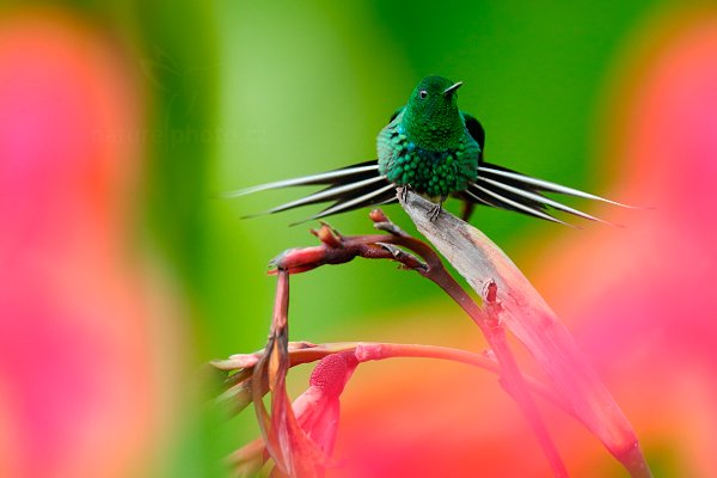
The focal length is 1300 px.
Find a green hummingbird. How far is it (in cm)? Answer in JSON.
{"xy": [431, 165], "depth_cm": 36.0}
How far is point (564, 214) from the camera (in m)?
0.368
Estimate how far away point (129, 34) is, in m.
0.379
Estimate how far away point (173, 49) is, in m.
0.379
